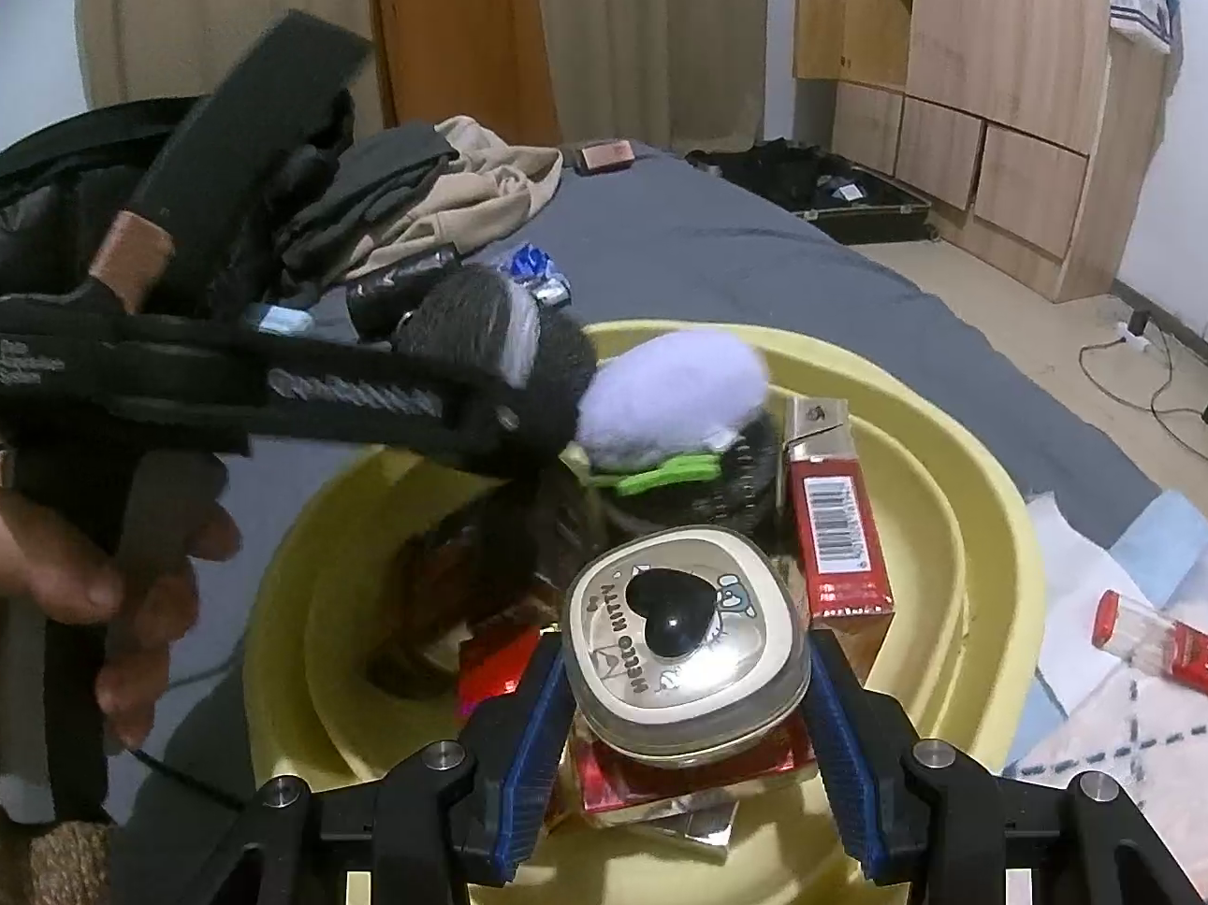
what is distance of the lilac puff @ (675, 396) to the camera
Reply in plain English. 15.9cm.
How wide is the Hello Kitty tin @ (686, 644) from the gripper's point of view? Reply in plain English. Just about 4.3cm.
Out of the Hello Kitty tin @ (686, 644) and the red-capped tube @ (1166, 649), which is closer in? Reply in plain English. Should be the Hello Kitty tin.
How far is the green clip @ (661, 473) from the lilac puff @ (675, 396)? Reply in plain English. I get 2.2cm.
If I drew a straight line from the red-capped tube @ (1166, 649) to the Hello Kitty tin @ (686, 644), how long would it be? Reply in plain English. About 19.9cm, straight-line.
